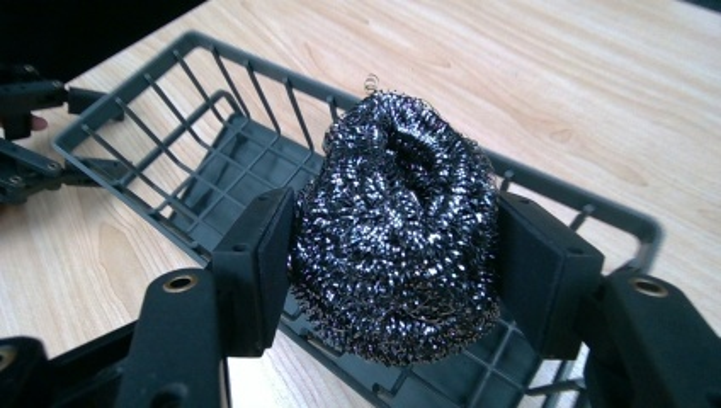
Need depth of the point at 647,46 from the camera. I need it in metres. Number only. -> 0.285
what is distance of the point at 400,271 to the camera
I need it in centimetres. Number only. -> 7.9
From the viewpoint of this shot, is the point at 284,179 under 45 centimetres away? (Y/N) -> Y
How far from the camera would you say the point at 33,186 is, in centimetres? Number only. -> 23.7
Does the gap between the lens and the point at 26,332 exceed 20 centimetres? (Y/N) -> Y
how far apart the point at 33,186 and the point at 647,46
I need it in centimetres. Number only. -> 45.1
